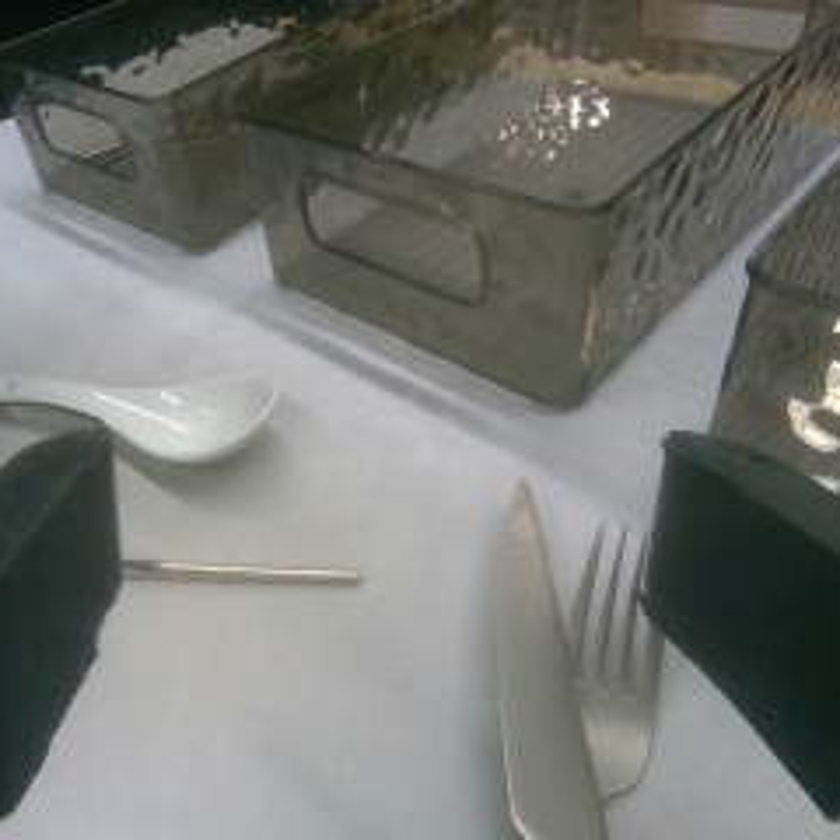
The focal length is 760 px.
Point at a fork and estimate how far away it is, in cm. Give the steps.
Position in the image: (617, 663)
Edges: (576, 666), (659, 655)
Span in pixels = sqrt((659 - 576)^2 + (666 - 655)^2) = 84 px
Real span ≈ 2.1 cm
Distance = focal length * real span / span in pixels = 760 * 2.1 / 84 = 19.0 cm
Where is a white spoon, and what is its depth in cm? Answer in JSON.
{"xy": [187, 425], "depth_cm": 27.6}
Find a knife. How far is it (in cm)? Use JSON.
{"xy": [544, 743], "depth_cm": 17.0}
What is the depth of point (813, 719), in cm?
7.2
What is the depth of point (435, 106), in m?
0.370
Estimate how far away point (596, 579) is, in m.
0.210
